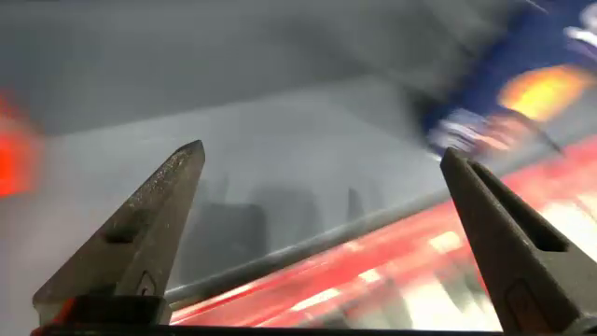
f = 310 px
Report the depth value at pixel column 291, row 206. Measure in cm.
approximately 20.0 centimetres

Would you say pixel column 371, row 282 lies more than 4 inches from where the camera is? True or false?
true

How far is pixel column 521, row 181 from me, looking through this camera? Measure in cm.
approximately 24.8 centimetres

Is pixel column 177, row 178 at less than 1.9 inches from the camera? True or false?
false

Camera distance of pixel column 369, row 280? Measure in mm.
approximately 203 millimetres

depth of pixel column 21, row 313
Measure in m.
approximately 0.146 metres

